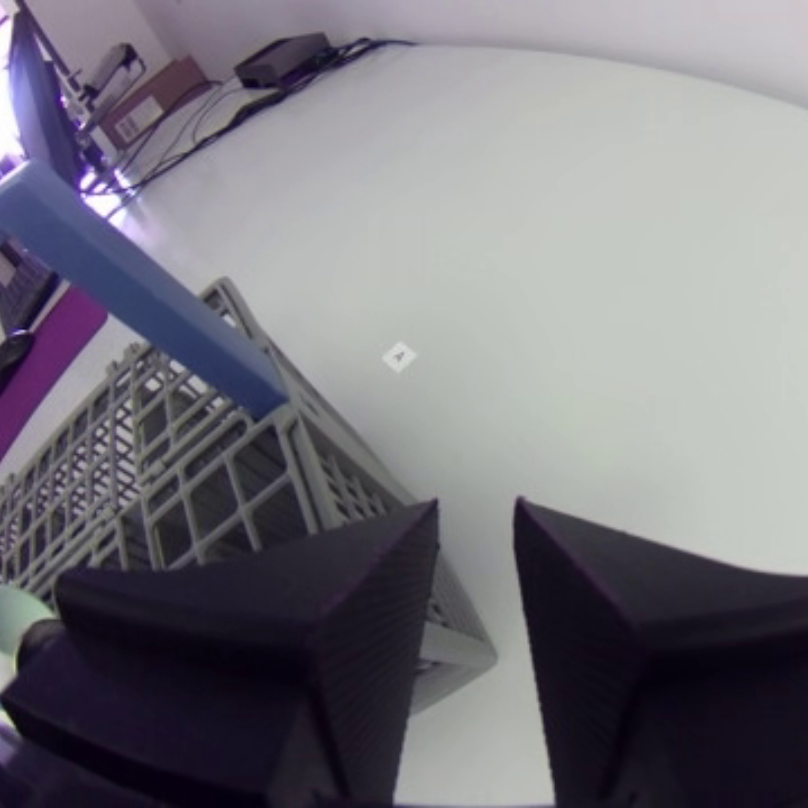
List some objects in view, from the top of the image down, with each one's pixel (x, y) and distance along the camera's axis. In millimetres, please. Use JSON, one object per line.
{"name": "brown cardboard box", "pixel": [182, 79], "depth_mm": 1551}
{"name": "white paper label", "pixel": [149, 111], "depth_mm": 1514}

